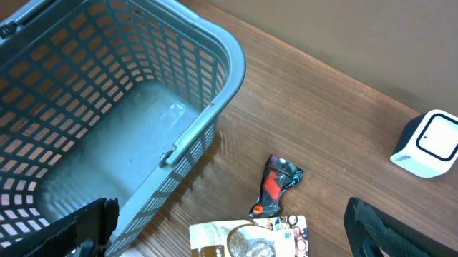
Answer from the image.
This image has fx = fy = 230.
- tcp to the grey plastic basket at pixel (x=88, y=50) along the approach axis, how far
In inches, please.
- 14.3in
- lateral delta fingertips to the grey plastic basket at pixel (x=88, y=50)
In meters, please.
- Left by 0.254m
